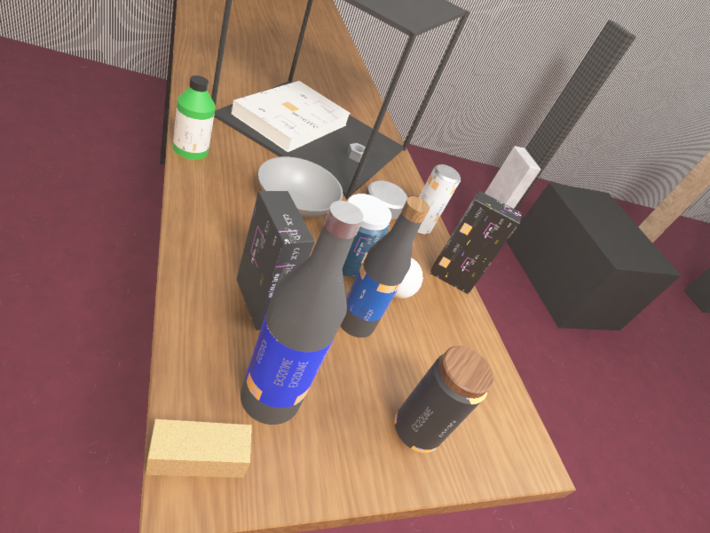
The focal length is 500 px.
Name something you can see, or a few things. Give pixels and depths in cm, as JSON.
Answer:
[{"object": "box", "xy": [199, 449], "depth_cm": 50.4}, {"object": "bottle", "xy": [193, 120], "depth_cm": 84.4}]

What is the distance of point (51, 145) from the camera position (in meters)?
2.202

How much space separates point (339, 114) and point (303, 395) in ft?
2.442

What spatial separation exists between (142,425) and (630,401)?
2065mm

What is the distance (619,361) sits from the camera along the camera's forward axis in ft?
8.054

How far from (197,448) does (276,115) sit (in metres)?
0.722

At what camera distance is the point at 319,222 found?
0.892 metres

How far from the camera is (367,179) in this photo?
104.0 cm

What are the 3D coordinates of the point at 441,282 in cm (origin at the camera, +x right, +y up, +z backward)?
(15.5, -2.9, -88.6)

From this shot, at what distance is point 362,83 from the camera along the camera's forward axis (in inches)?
54.96

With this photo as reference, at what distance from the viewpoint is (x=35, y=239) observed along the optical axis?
1.824 meters

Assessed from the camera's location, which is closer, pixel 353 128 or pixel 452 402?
pixel 452 402

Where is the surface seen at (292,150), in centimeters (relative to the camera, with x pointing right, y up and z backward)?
(-12.8, 23.7, -101.6)

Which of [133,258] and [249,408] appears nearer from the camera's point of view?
[249,408]

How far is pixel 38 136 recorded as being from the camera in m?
2.216

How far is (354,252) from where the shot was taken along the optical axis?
2.539 ft

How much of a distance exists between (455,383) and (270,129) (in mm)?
679

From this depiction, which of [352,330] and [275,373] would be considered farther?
[352,330]
